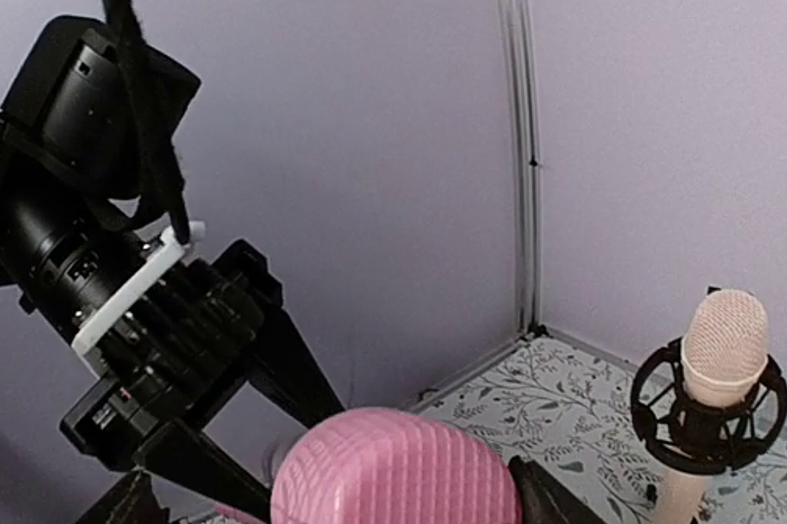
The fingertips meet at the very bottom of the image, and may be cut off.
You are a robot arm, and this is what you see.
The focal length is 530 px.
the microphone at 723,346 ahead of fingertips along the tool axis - 9.8 centimeters
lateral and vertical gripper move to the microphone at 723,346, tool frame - Right by 19.5 centimeters, then down by 5.5 centimeters
